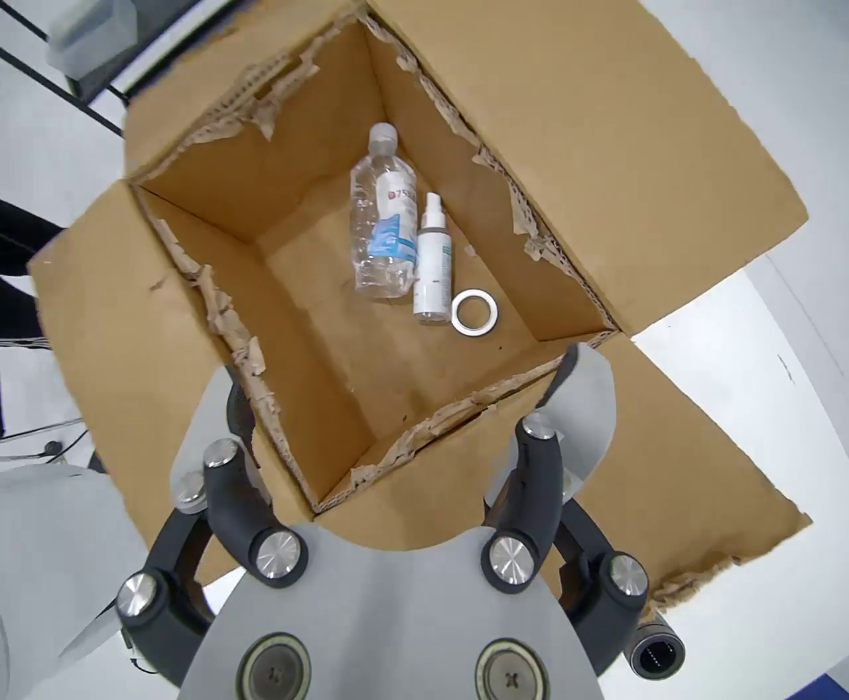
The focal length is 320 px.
Can you tell how far the dark short cylinder is from the camera? -> Somewhere near 265 millimetres.
the white spray bottle broader than 20 millimetres -> yes
How long do you think the white spray bottle is? -> I'd guess 140 millimetres.
If you measured straight from the white spray bottle at (432, 265) to the dark short cylinder at (652, 649) with a ruler, what would you get? -> The distance is about 425 millimetres.
